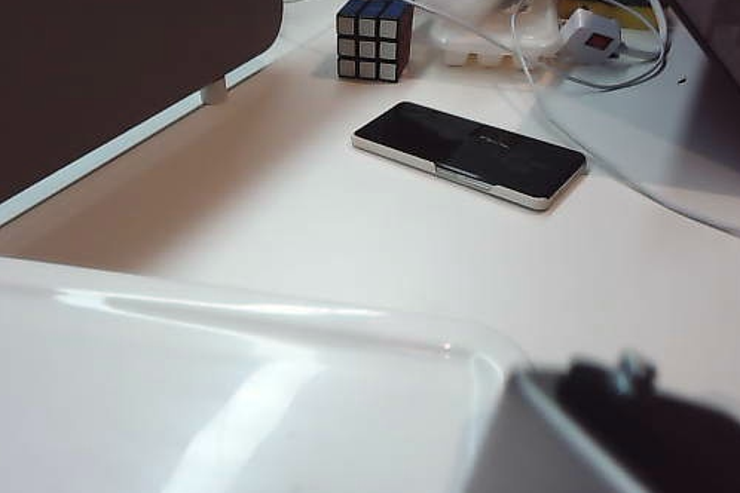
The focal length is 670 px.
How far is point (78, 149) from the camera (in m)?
0.45
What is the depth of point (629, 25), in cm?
65.3
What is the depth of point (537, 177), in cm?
46.1
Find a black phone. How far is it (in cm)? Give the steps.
Position in the image: (523, 171)
Edge pixels: (373, 120), (568, 185)
Size in the image = sqrt((568 - 373)^2 + (185 - 120)^2) = 206 px
Real size: about 15.6 cm
Distance from the camera = focal length * real size / size in the image = 670 * 15.6 / 206 = 50.7 cm
